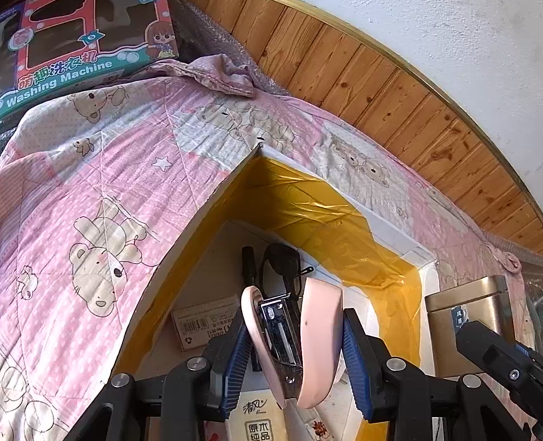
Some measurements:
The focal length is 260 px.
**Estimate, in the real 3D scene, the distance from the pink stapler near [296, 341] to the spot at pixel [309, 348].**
0.8 cm.

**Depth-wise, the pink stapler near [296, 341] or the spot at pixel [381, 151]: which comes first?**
The pink stapler near [296, 341].

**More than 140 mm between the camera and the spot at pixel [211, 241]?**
Yes.

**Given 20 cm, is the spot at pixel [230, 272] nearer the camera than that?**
No.

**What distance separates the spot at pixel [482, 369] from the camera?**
8.1 cm.

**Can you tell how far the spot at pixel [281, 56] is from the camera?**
52.5 cm.

